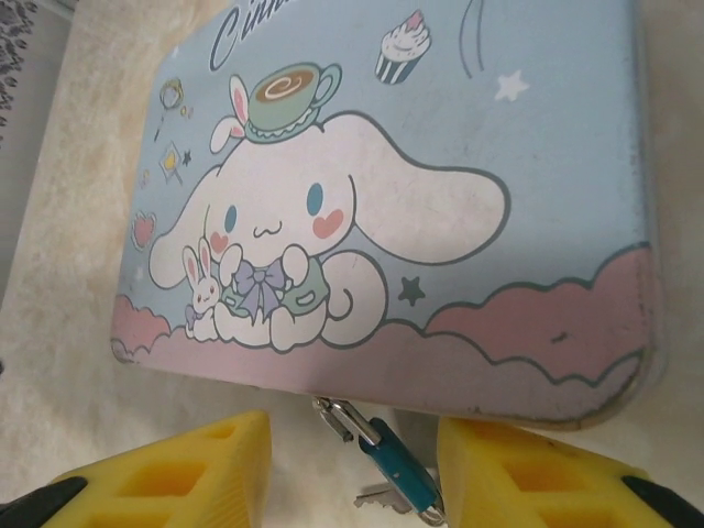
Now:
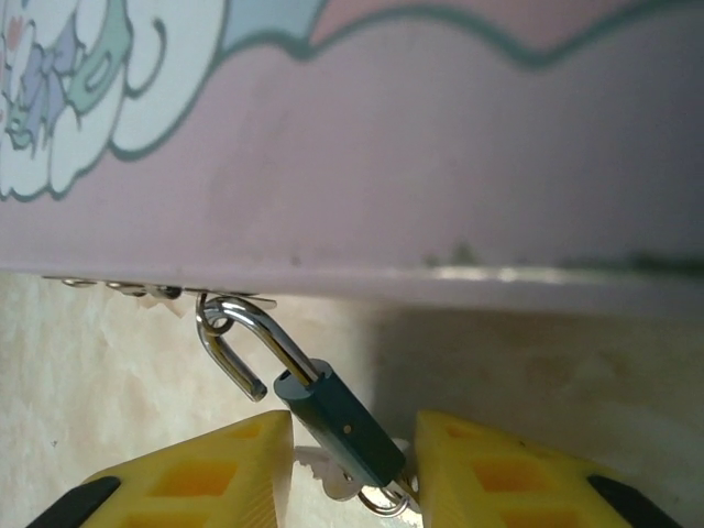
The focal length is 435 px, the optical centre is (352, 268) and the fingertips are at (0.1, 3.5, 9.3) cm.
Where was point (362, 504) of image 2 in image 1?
[419, 518]
